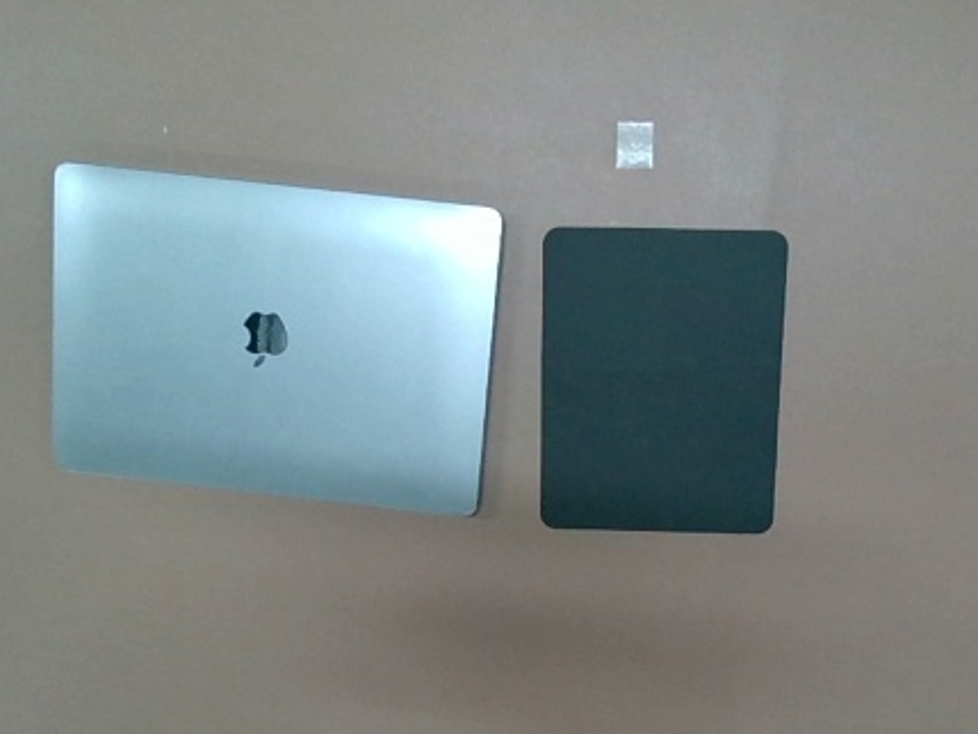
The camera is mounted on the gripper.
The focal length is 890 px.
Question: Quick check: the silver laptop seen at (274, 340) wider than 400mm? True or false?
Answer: False.

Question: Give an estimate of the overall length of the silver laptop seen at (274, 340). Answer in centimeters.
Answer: 30cm.

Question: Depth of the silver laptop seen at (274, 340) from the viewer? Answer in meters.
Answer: 0.60m.

